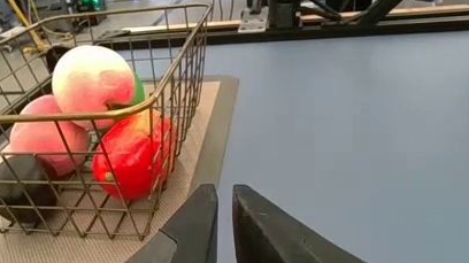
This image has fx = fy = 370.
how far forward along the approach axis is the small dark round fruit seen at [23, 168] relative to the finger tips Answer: Approx. 19.7 centimetres.
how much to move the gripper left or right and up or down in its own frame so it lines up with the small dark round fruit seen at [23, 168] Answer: Left 15.4 centimetres, down 7.5 centimetres.
